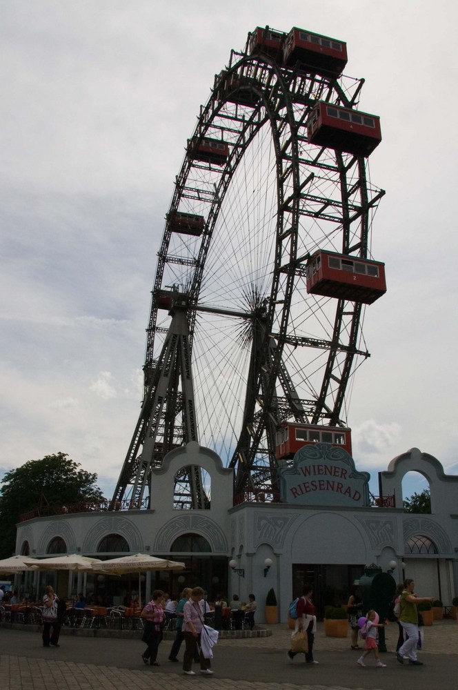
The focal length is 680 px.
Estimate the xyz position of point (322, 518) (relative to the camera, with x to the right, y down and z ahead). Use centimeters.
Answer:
(372, 690, 2692)

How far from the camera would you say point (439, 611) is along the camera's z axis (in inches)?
1033

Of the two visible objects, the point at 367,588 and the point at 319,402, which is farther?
the point at 319,402

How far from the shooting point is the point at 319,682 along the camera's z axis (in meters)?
10.5

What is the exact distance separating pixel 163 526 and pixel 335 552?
7169mm

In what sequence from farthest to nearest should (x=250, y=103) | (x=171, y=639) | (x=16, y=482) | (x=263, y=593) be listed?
(x=16, y=482) → (x=250, y=103) → (x=263, y=593) → (x=171, y=639)

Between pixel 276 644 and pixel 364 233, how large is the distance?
76.9 ft

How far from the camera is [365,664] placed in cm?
1284

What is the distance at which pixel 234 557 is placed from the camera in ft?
89.4

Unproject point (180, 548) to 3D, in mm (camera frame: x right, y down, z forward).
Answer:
(-2033, 8522, 28312)

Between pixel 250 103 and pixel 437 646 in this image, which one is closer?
pixel 437 646

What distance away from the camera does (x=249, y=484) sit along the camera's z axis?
117ft

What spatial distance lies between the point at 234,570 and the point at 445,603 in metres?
9.15

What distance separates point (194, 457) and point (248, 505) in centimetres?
430

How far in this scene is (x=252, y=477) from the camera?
37.3 meters

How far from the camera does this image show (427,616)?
2350 cm

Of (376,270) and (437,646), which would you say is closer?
(437,646)

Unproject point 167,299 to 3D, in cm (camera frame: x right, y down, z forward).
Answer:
(-449, -329, 4928)

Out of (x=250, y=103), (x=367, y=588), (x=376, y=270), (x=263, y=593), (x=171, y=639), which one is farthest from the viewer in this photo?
(x=250, y=103)

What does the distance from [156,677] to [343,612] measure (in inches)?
427

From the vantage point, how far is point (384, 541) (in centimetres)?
2728

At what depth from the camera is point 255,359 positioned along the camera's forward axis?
39594mm

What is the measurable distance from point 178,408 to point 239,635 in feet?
85.9
